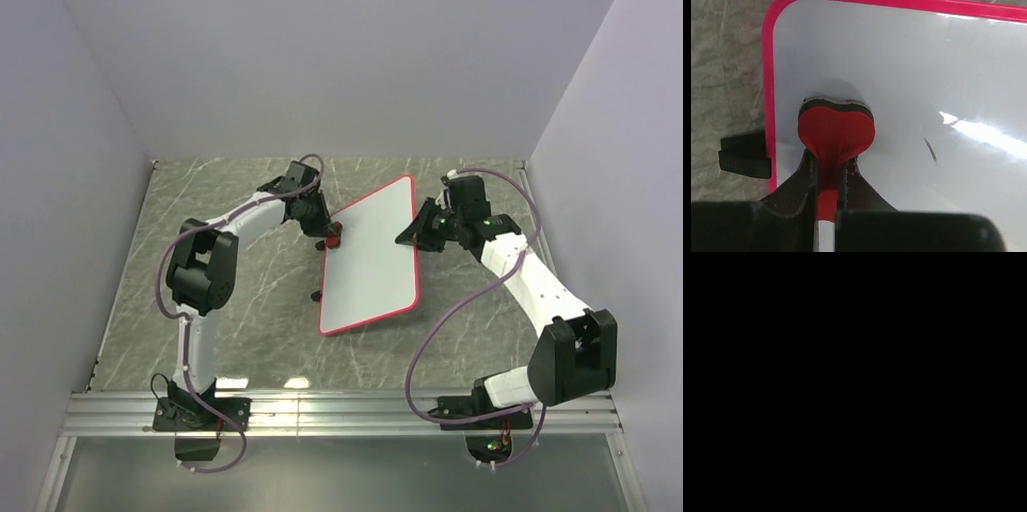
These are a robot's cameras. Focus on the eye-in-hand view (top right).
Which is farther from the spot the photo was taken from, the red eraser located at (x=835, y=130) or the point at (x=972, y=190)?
point at (x=972, y=190)
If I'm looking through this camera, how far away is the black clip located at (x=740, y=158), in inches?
6.0
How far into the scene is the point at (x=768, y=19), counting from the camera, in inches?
5.2
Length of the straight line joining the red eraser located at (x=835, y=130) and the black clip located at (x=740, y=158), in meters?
0.065
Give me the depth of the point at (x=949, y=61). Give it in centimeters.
13.5
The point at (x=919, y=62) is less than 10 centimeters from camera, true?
no
